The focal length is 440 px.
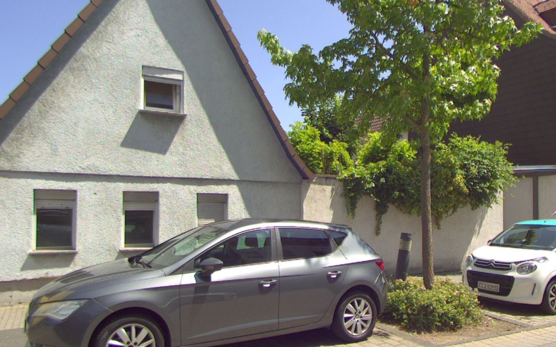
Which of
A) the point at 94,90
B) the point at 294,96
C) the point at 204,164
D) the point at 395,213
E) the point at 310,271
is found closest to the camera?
the point at 310,271

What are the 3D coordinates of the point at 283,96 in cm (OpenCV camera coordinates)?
(9, -107, 655)

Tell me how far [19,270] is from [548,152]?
15434 millimetres

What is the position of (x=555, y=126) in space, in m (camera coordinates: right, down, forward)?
(9.30, -1.52, 14.50)

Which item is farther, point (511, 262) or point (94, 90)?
point (94, 90)

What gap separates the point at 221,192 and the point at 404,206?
4693 millimetres

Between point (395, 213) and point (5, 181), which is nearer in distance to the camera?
point (5, 181)

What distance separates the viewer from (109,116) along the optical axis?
27.0 ft

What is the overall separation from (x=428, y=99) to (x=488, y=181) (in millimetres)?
5260

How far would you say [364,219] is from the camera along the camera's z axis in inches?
418

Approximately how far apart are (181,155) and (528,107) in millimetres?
12797

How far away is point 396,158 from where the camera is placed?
1233 centimetres

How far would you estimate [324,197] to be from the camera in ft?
33.2

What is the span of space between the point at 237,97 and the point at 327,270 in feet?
17.1

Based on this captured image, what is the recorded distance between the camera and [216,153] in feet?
29.8

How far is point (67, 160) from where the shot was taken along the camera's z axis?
7855mm

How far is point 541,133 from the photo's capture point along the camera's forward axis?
15.0 meters

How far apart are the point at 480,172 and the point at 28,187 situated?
1019 cm

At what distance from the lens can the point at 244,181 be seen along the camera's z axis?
30.7 feet

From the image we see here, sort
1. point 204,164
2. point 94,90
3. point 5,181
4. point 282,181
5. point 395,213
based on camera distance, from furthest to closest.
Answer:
1. point 395,213
2. point 282,181
3. point 204,164
4. point 94,90
5. point 5,181

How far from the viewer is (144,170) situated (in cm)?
842

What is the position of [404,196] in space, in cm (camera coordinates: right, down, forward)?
(313, 54, 1079)
